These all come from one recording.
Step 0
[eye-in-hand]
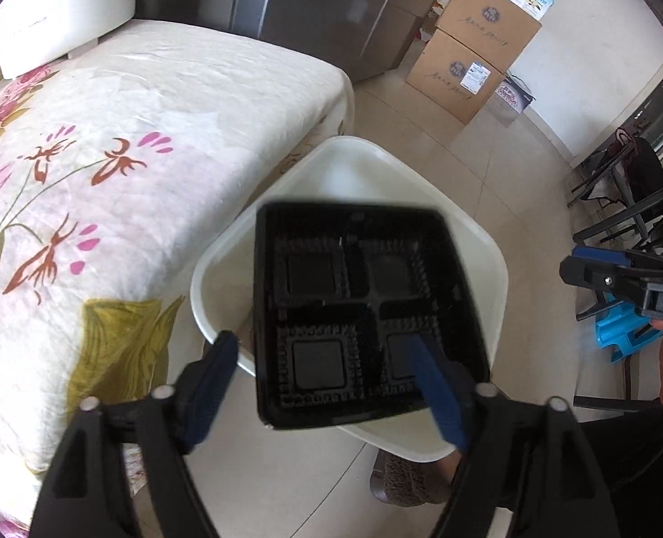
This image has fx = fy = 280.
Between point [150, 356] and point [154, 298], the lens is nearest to point [154, 298].
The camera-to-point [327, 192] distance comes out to 0.292m.
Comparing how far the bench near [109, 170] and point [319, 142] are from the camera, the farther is point [319, 142].
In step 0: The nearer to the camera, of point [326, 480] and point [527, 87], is point [326, 480].
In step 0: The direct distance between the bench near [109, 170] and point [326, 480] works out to 0.458m.
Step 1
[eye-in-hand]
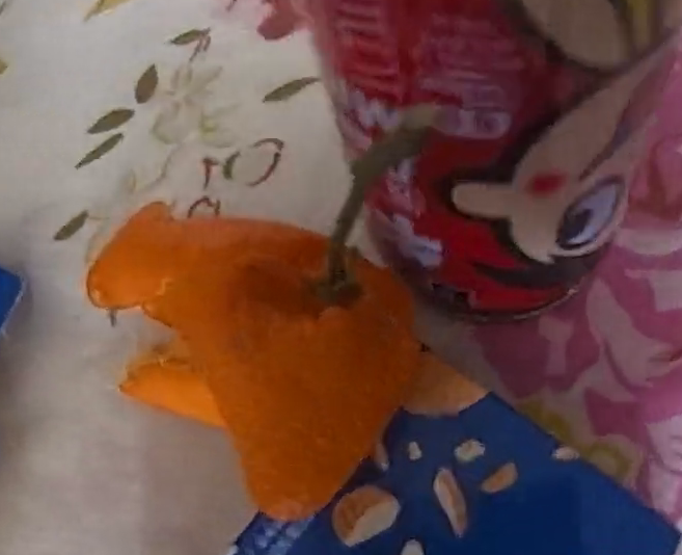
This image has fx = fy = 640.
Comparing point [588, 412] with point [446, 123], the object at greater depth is point [588, 412].
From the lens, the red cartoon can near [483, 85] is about 0.064m away.
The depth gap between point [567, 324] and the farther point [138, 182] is 0.034m.
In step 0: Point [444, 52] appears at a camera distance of 0.756m.
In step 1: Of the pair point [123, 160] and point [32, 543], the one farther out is point [123, 160].
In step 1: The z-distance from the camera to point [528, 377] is 0.118m.
